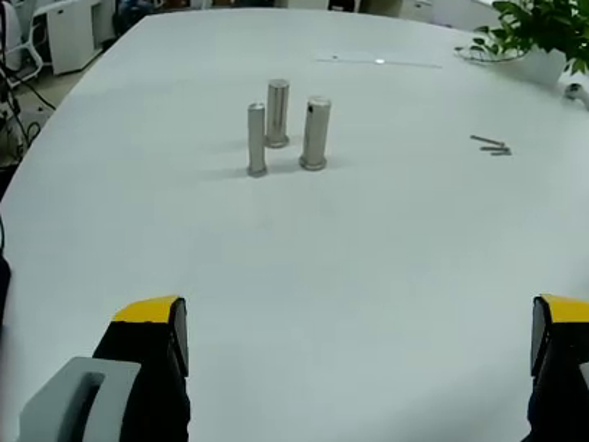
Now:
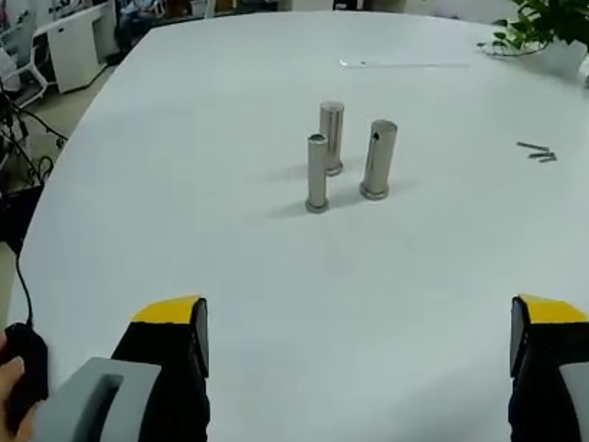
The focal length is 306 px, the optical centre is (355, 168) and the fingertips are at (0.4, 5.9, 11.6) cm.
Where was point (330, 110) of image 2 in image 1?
[276, 86]
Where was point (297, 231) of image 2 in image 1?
[233, 191]
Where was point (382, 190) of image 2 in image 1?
[318, 162]
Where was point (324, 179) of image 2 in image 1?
[263, 148]
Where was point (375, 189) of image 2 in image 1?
[311, 160]
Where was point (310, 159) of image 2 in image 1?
[249, 127]
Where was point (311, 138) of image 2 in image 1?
[250, 108]
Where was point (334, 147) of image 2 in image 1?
[280, 122]
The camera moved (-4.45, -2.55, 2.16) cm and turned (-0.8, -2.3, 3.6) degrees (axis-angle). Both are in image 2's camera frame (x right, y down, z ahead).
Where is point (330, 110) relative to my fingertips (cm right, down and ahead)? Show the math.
In image 1: (276, 86)
Lens distortion: too large to triangulate
Estimated depth: about 23.9 cm
Right of the camera: about -2.0 cm
Down from the camera: about -4.7 cm
Offset = (right, down, depth) - fingertips = (-2.0, -4.7, 23.9) - (0.4, 5.9, 11.6) = (-2.4, -10.6, 12.3) cm
Between the fingers? no
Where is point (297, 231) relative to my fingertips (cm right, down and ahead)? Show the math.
In image 1: (233, 191)
Lens distortion: too large to triangulate
Estimated depth: about 22.0 cm
Right of the camera = (x - centre x) * depth / focal length = (297 - 355) * 22.0 / 306 = -4.2 cm
Down from the camera = (y - centre y) * depth / focal length = (231 - 168) * 22.0 / 306 = 4.5 cm
Offset = (right, down, depth) - fingertips = (-4.2, 4.5, 22.0) - (0.4, 5.9, 11.6) = (-4.6, -1.4, 10.4) cm
Between the fingers? no
